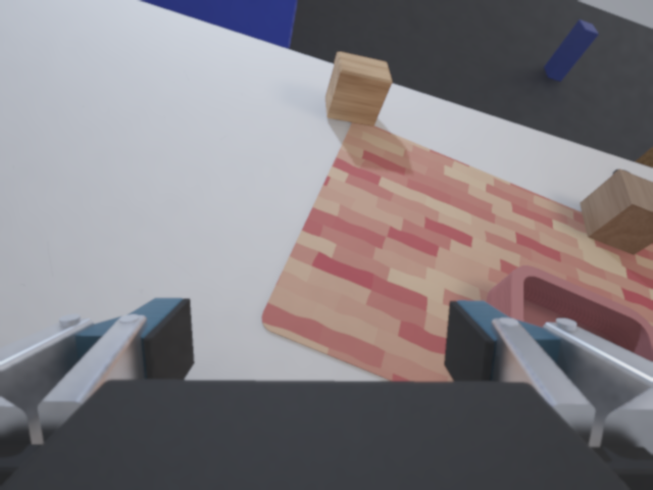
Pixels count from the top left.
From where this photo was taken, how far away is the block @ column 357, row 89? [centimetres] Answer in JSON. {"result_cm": 28.4}
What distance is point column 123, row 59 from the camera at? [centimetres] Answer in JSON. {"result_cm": 28.6}
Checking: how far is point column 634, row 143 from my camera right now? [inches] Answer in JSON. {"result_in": 88.1}
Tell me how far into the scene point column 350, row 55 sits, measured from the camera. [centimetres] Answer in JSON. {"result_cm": 28.7}
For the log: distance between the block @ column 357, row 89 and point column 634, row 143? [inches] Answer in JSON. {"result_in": 106.1}
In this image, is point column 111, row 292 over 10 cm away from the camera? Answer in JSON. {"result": true}
